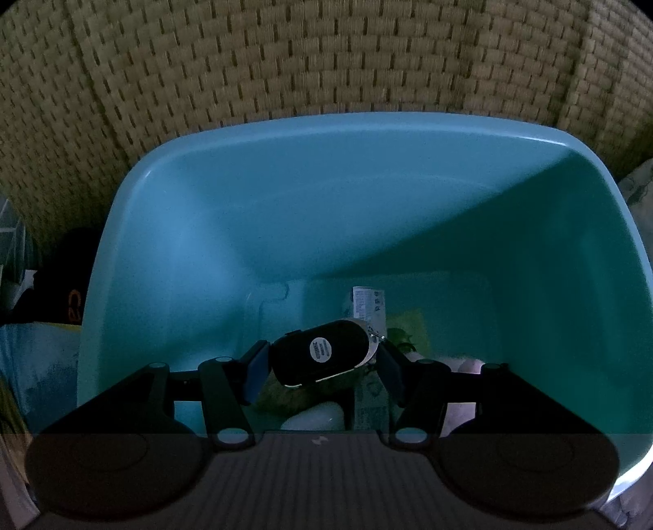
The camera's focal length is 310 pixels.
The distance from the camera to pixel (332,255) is 21.4 cm.
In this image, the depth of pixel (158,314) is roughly 13.4 cm.
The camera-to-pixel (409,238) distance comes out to 19.7 cm.
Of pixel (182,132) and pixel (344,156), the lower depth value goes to pixel (344,156).
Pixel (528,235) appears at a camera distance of 16.8 cm.
